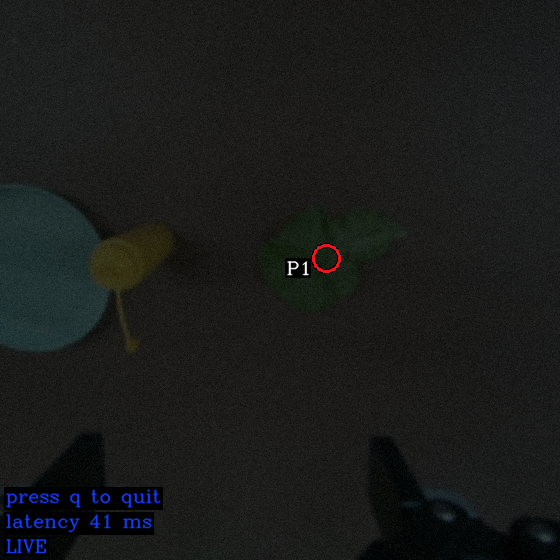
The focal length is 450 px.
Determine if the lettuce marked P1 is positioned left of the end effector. no
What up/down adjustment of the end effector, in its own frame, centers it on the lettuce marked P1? The lettuce marked P1 is 4 cm up.
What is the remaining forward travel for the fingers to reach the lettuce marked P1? I'd say 37 cm.
